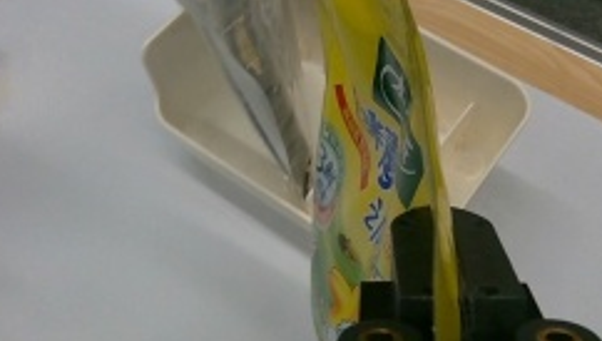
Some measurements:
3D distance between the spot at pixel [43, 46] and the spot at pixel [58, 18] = 3 cm.
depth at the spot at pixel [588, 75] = 46 cm.
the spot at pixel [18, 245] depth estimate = 42 cm.
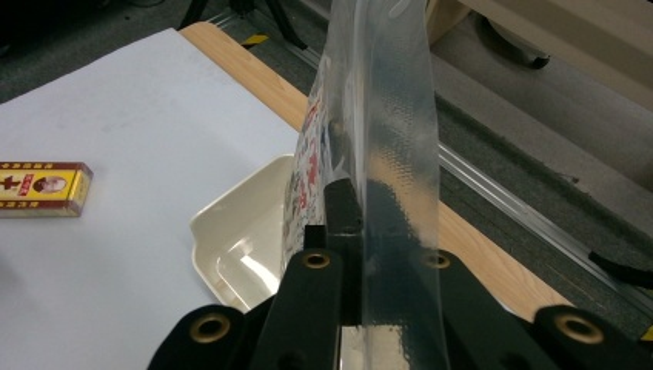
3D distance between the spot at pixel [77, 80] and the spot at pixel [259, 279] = 38 cm.
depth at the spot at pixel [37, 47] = 130 cm.
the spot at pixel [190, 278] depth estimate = 35 cm.
